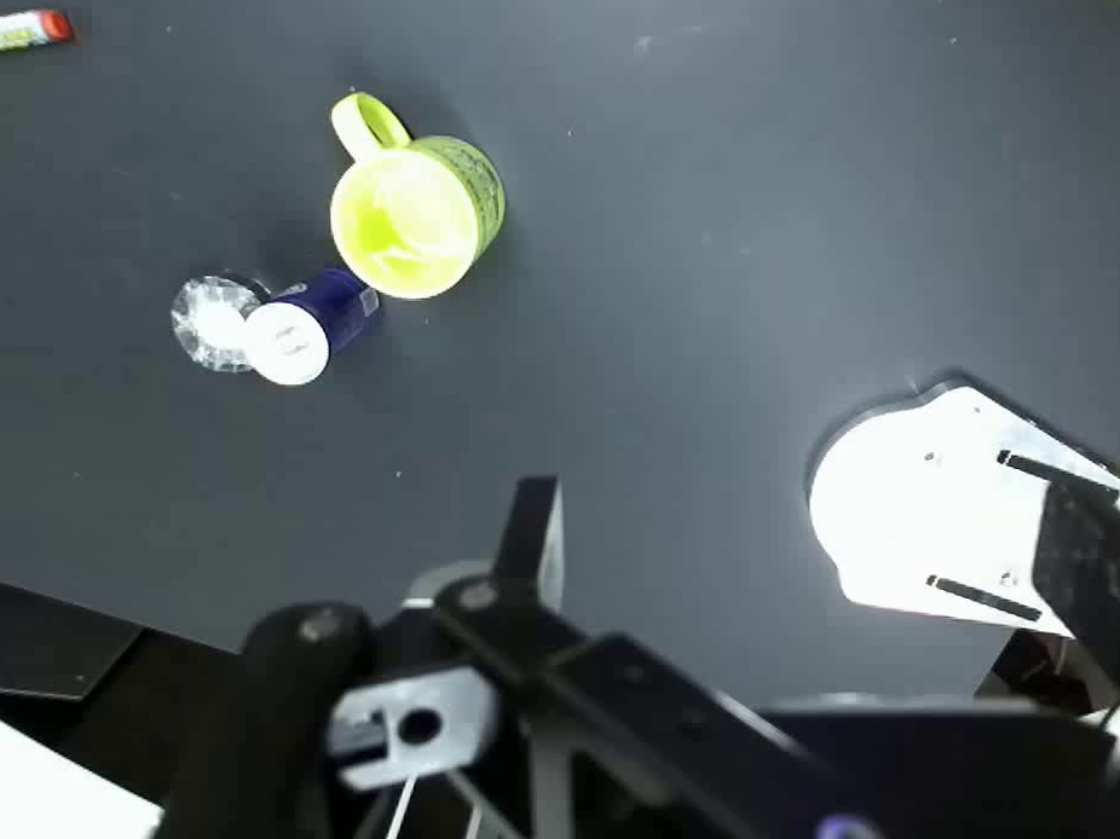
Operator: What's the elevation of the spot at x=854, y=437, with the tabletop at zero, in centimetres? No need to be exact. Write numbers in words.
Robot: Two centimetres.
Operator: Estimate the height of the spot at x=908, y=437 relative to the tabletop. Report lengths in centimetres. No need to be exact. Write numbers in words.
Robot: Two centimetres.
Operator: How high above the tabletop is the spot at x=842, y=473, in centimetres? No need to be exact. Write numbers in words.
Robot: Two centimetres.
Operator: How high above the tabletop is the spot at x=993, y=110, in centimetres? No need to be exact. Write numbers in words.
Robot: Zero centimetres.
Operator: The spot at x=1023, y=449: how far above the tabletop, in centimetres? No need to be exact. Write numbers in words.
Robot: Two centimetres.
